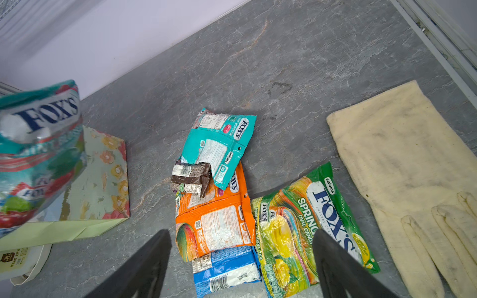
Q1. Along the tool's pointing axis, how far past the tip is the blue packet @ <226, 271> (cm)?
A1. About 8.9 cm.

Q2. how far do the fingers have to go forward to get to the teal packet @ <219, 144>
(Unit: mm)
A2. About 196 mm.

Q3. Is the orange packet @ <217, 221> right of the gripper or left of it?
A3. Left.

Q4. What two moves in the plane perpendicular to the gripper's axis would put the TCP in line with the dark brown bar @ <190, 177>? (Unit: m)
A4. Left by 0.088 m, down by 0.102 m.

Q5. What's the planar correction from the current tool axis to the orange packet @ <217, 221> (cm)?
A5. Left by 3.6 cm, down by 14.0 cm.

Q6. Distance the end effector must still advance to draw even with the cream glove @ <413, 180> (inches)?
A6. About 4.2 in.

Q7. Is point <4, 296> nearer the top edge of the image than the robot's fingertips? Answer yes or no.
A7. No.

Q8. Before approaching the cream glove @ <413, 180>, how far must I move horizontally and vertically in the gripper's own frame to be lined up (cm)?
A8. Right by 22.3 cm, down by 4.9 cm.

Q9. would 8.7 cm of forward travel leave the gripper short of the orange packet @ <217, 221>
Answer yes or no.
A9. Yes.

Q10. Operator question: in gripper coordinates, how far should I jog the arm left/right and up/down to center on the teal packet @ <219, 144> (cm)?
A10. Left by 3.4 cm, down by 4.4 cm.

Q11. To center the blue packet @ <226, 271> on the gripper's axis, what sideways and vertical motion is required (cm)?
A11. Left by 2.0 cm, down by 19.8 cm.

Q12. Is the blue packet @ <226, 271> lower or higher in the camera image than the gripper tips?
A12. Lower.

